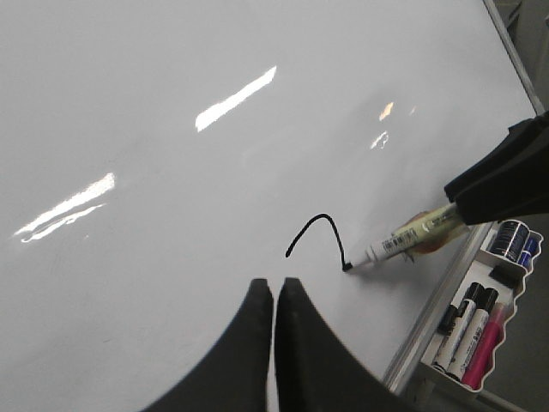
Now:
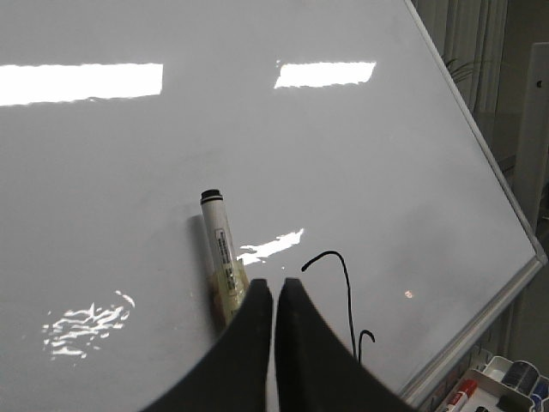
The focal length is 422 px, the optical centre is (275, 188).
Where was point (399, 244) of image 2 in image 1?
[393, 168]
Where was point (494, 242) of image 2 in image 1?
[495, 119]
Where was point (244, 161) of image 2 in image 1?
[182, 133]
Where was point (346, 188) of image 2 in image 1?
[324, 119]
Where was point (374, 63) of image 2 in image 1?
out of view
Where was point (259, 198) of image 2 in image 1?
[213, 180]
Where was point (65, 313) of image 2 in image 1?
out of view
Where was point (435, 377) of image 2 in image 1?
[439, 307]
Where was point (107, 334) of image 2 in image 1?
out of view
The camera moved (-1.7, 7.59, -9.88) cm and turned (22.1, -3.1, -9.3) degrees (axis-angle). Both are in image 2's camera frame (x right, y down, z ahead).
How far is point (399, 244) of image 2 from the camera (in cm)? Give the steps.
In image 1: (393, 168)
Lens distortion: small
With the camera's turn undone = (393, 168) rotated by (-22.1, 3.1, 9.3) degrees = (415, 361)
Shift in y = 361 − 244 = 117 px
Pixels from centre = 361 − 188 = 173 px
Depth = (focal length × move down − pixels from centre × move ahead) / shift = (422 × 7.59 − 173 × (-9.88)) / 117 = (3202.98 − (-1709.24)) / 117 = 4912.22 / 117 = 42.0 cm
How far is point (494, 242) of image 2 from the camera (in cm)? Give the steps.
In image 1: (495, 119)
Lens distortion: small
With the camera's turn undone = (495, 119) rotated by (-22.1, 3.1, 9.3) degrees = (527, 325)
Shift in y = 325 − 242 = 83 px
Pixels from centre = 325 − 188 = 137 px
Depth = (focal length × move down − pixels from centre × move ahead) / shift = (422 × 7.59 − 137 × (-9.88)) / 83 = (3202.98 − (-1353.56)) / 83 = 4556.54 / 83 = 54.9 cm
